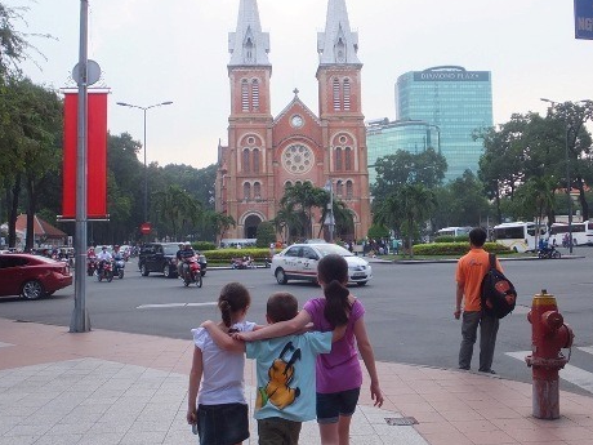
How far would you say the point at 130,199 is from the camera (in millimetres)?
75022

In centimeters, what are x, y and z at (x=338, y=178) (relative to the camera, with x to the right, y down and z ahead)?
(465, -485, 7958)

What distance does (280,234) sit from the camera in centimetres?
6572

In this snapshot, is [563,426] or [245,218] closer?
[563,426]

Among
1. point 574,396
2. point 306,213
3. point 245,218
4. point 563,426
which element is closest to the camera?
point 563,426

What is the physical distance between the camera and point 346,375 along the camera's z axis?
13.6 feet

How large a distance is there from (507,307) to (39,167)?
53.7ft

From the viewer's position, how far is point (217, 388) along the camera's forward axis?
390cm

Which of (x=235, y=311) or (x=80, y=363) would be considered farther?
(x=80, y=363)

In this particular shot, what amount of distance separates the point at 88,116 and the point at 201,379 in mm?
10586

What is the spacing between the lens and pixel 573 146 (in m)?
64.6

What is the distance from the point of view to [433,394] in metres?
7.39

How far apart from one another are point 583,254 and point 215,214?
136 feet

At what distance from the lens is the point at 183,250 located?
87.2 feet

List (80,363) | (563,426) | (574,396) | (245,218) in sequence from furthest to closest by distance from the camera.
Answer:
(245,218), (80,363), (574,396), (563,426)

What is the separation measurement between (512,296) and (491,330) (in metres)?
0.66

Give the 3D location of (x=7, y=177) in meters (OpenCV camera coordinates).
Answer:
(-7.66, -1.19, 19.21)

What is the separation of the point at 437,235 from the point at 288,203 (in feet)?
69.4

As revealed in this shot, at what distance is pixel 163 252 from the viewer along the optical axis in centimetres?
3121

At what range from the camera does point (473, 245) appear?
8151 millimetres

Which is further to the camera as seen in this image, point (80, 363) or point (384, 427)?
point (80, 363)

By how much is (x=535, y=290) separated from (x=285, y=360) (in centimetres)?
1625

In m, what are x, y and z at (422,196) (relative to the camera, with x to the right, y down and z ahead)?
(7.42, -1.52, 42.35)
